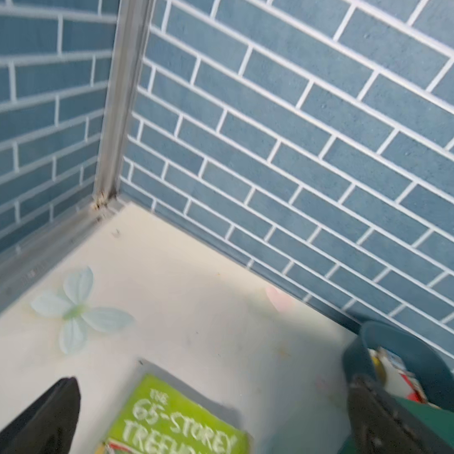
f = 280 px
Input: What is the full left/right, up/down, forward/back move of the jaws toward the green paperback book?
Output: left: 4.9 centimetres, down: 19.7 centimetres, forward: 9.8 centimetres
